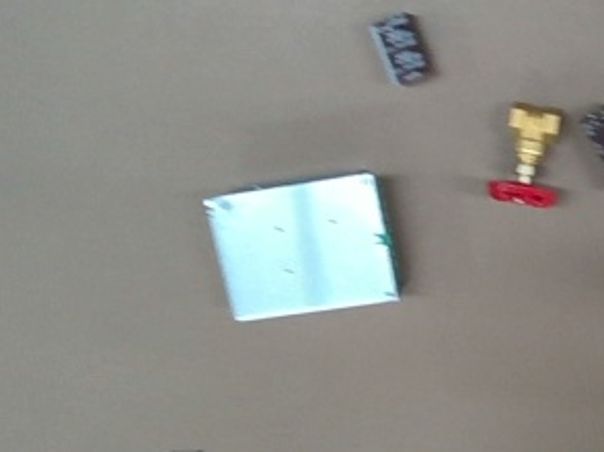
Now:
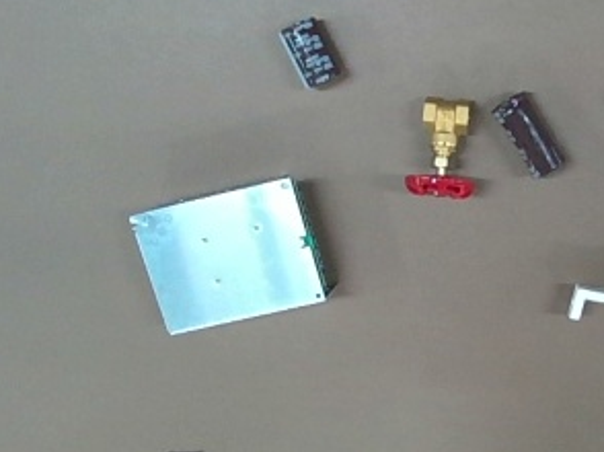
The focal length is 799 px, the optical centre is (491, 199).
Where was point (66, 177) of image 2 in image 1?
[142, 154]
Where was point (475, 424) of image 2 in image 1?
[532, 433]
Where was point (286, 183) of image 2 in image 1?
[368, 180]
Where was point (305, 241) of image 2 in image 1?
[381, 239]
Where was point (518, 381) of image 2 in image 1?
[580, 393]
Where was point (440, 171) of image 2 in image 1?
[522, 178]
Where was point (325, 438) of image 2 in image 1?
[380, 435]
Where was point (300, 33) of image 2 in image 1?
[394, 29]
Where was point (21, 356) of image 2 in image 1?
[83, 329]
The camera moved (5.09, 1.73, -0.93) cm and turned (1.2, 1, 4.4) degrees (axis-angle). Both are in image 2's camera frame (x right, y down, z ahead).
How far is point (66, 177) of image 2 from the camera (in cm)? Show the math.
Match in image 1: (142, 154)
Lens distortion: small
Without the rotation = (142, 154) rotated by (-1.2, -1, -4.4) degrees = (124, 198)
Parallax in x = 124 - 66 = 58 px
Pixels from centre = 124 - 491 = -367 px
Depth = (focal length * move right - pixels from centre * move ahead) / parallax = (799 * 5.09 - (-367) * (-0.93)) / 58 = (4066.91 - 341.31) / 58 = 3725.6 / 58 = 64.2 cm
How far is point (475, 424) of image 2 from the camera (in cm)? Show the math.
Match in image 1: (532, 433)
Lens distortion: small
Without the rotation = (532, 433) rotated by (-1.2, -1, -4.4) degrees = (537, 448)
Parallax in x = 537 - 475 = 62 px
Pixels from centre = 537 - 491 = 46 px
Depth = (focal length * move right - pixels from centre * move ahead) / parallax = (799 * 5.09 - 46 * (-0.93)) / 62 = (4066.91 - (-42.78)) / 62 = 4109.69 / 62 = 66.3 cm
